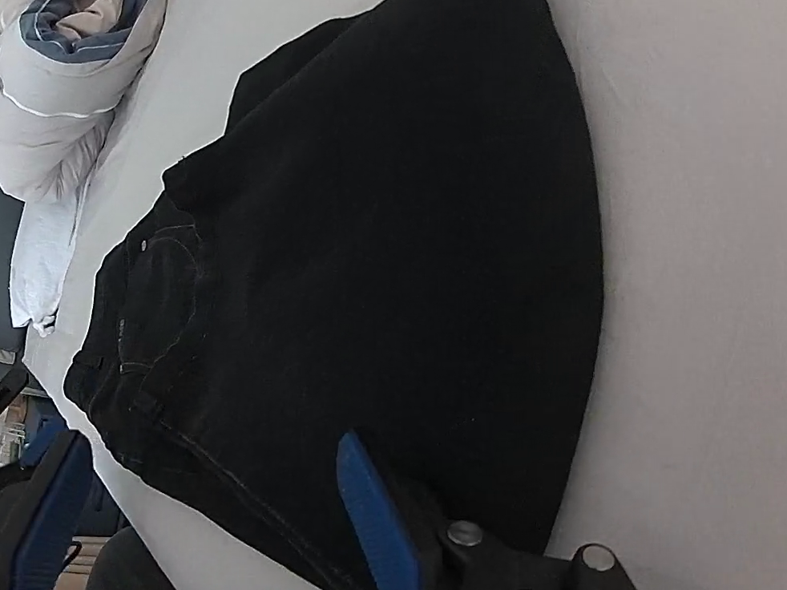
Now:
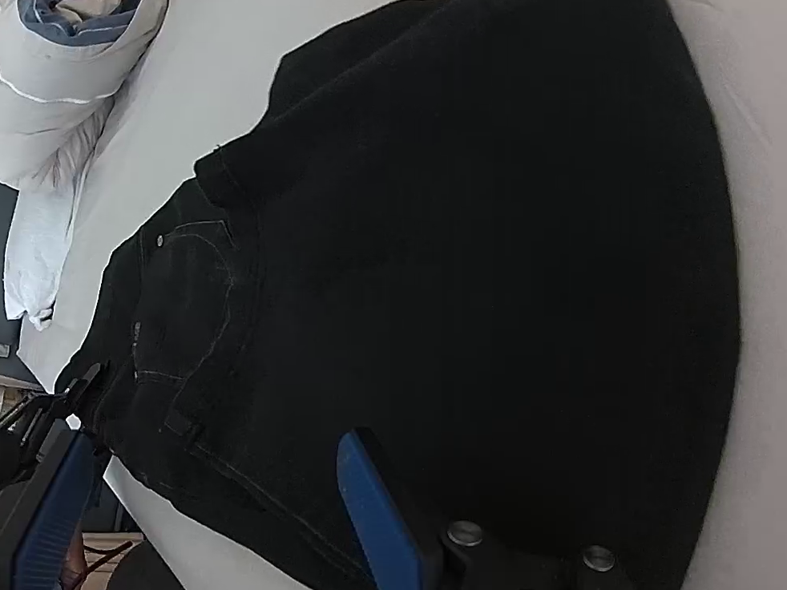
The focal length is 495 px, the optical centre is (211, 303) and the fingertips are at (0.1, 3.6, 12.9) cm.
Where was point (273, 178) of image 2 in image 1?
[230, 184]
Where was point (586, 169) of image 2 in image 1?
[482, 160]
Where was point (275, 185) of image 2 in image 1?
[232, 191]
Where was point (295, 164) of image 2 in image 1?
[247, 171]
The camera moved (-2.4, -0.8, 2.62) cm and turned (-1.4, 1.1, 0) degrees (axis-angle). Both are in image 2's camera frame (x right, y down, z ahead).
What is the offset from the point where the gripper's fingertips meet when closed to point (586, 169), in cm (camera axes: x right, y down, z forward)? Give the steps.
Match in image 1: (482, 160)
Lens distortion: too large to triangulate
Depth ~ 10.9 cm
Right of the camera ~ 10.9 cm
Down from the camera ~ -3.9 cm
From the fingertips = (right, down, depth) - fingertips = (10.9, -3.9, 10.9) - (0.1, 3.6, 12.9) = (10.8, -7.5, -2.0) cm
Between the fingers? no
